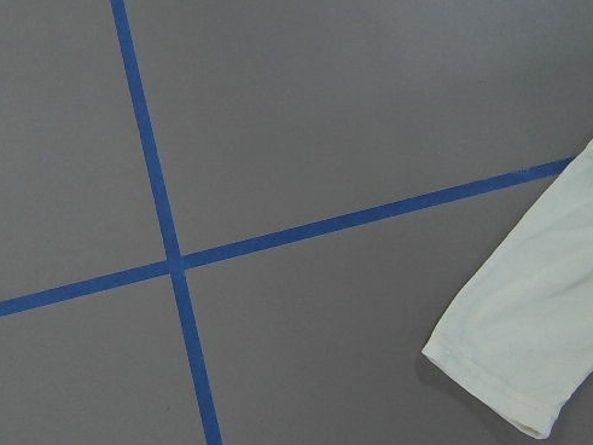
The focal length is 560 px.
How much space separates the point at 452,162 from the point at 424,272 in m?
0.086

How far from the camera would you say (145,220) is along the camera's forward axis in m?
0.397

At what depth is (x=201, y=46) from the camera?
427 millimetres

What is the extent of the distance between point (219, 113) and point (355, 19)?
0.132 metres

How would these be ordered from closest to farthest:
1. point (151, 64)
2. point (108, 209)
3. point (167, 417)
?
point (167, 417) → point (108, 209) → point (151, 64)

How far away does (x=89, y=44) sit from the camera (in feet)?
1.385

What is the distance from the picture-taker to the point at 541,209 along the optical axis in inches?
16.32

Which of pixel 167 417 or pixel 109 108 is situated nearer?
pixel 167 417

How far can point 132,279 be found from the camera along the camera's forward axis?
388mm

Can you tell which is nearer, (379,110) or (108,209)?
(108,209)

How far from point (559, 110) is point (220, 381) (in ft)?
1.057

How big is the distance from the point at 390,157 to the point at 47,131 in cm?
25.4

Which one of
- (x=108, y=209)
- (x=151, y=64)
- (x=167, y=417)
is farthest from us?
(x=151, y=64)

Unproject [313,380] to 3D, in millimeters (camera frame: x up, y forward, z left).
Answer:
(-106, 382, -11)

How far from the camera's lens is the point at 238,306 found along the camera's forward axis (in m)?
0.389

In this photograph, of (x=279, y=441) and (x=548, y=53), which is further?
(x=548, y=53)

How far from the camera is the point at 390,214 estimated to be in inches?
16.12

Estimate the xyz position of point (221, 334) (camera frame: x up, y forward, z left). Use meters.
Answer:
(-0.076, 0.384, 0.051)

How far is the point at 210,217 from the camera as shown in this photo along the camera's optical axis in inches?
15.77

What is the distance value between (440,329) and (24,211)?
30.1 cm

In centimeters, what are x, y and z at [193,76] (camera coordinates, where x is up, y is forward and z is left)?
(11.1, 42.2, 7.8)

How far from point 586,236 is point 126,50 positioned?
0.367 metres

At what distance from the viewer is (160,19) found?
43.0 cm
